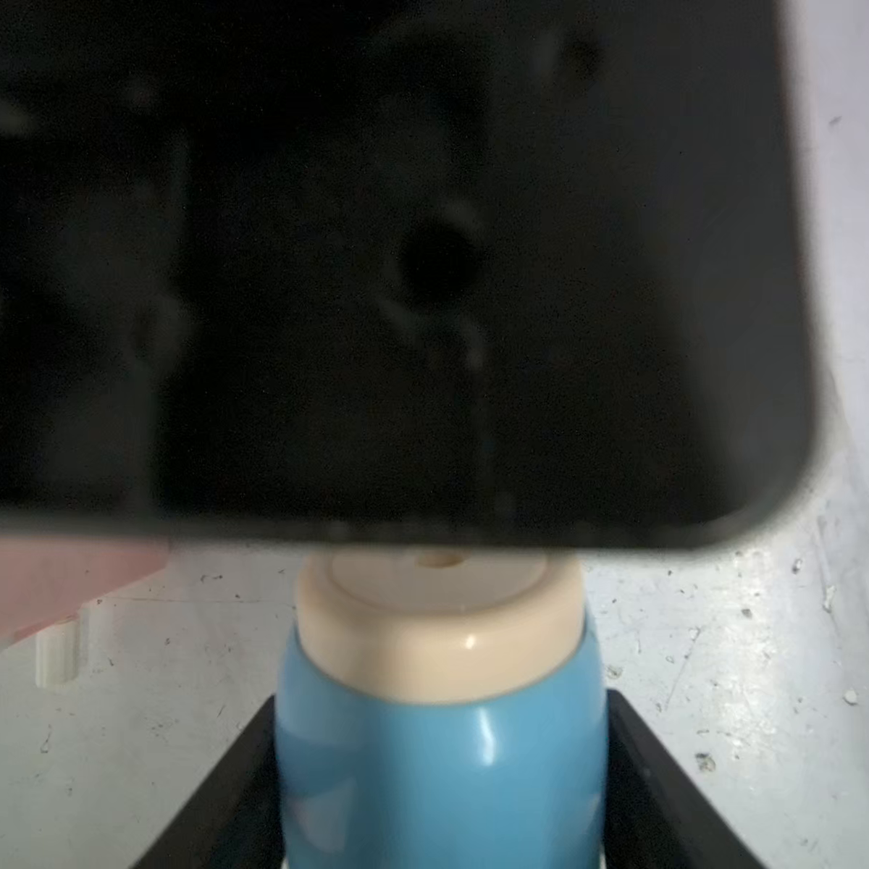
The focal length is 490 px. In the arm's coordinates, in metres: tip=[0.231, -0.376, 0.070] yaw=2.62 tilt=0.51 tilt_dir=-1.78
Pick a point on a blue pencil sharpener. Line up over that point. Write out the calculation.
Blue pencil sharpener: pixel (441, 759)
Going straight down, the gripper lands at: (416, 710)
Error right in the image ≈ 0.008 m
Error up in the image ≈ 0.012 m, ignoring height (the point only appears below the landing spot because of the viewpoint)
Image right, in the arm's axes = (cos(yaw), sin(yaw)) = (cos(2.62), sin(2.62)) = (-0.867, 0.498)
Image up, in the arm's axes = (-sin(yaw), cos(yaw)) = (-0.498, -0.867)
Move = error right × image right + error up × image up = 0.008 × (-0.867, 0.498) + 0.012 × (-0.498, -0.867) = (-0.013, -0.006) m
New position = tip + move = (0.231, -0.376) + (-0.013, -0.006) = (0.218, -0.382) m
Distance to move = √((-0.013)² + (-0.006)²) = 0.014 m
Lined up already (within 0.02 m)? 0.014 < 0.02, so yes
